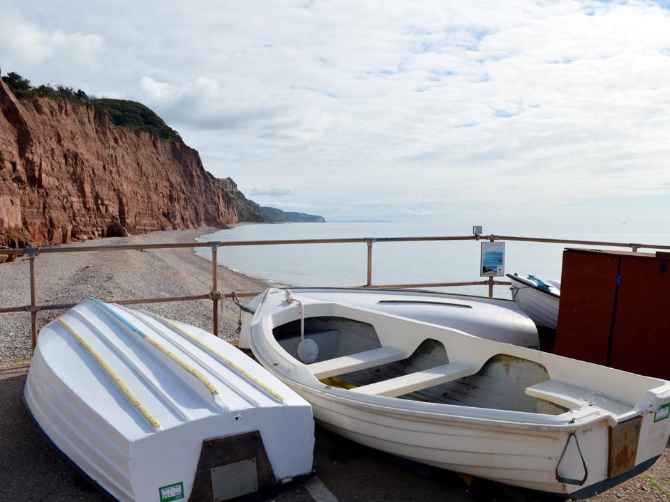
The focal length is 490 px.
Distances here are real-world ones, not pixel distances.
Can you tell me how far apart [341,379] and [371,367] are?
0.93ft

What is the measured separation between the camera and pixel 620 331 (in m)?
4.39

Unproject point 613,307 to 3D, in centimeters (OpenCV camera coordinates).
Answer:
(244, 49, 443)

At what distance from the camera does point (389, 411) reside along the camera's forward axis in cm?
269

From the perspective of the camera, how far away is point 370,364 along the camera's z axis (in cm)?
377

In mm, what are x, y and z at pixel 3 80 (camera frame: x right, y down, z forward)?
(-19245, -9909, 28156)

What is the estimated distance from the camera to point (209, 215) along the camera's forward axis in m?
68.4

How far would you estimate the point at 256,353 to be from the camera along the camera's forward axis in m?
3.86

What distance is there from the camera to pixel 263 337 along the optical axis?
400 centimetres

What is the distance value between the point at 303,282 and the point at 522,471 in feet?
68.8

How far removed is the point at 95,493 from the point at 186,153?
203 ft

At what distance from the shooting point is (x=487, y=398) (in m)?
3.39

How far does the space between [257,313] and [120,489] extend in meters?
2.35

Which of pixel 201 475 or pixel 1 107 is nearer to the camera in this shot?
pixel 201 475

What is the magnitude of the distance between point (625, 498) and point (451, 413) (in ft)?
3.71

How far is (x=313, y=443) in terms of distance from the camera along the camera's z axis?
111 inches

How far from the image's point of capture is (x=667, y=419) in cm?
251

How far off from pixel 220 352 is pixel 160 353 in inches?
17.9

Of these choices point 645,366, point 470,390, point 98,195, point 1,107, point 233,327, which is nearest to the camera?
point 470,390

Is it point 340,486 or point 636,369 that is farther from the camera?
point 636,369

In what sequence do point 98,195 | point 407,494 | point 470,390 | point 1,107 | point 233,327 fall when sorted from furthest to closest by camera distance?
point 98,195
point 1,107
point 233,327
point 470,390
point 407,494

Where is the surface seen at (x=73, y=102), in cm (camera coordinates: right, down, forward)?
(-1826, -1035, 3400)

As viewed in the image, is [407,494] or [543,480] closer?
[543,480]
